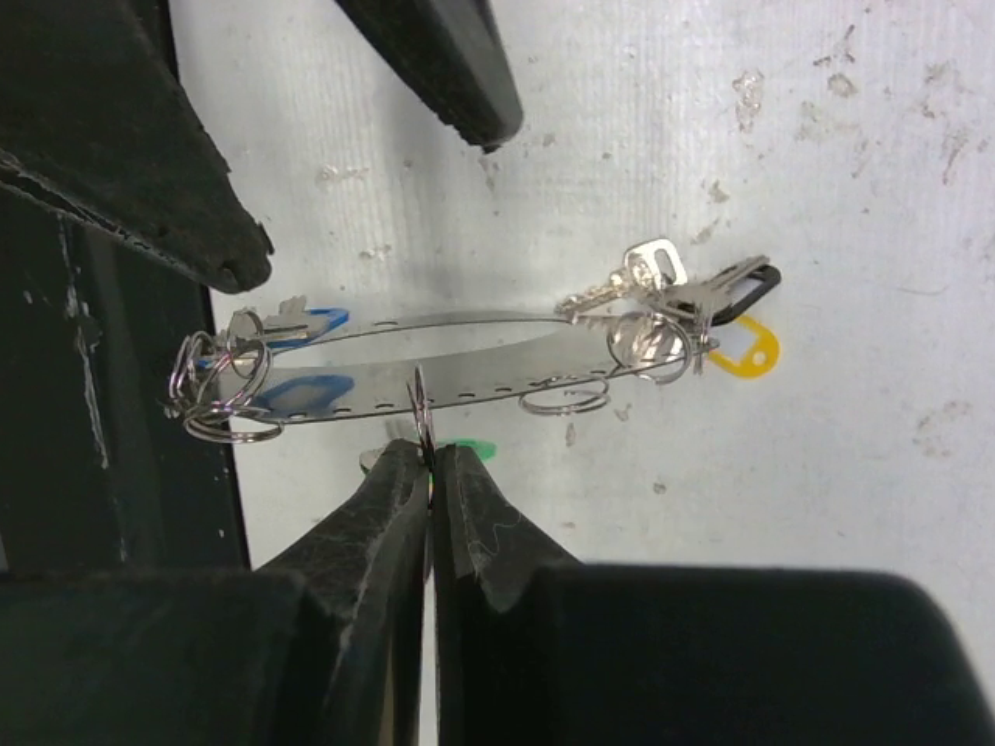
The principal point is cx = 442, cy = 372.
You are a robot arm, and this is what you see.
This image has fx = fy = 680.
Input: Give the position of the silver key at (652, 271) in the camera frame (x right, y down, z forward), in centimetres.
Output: 8.4, -4.0, 26.9
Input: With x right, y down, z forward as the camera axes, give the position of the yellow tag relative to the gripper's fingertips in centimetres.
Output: 13.0, -2.1, 12.3
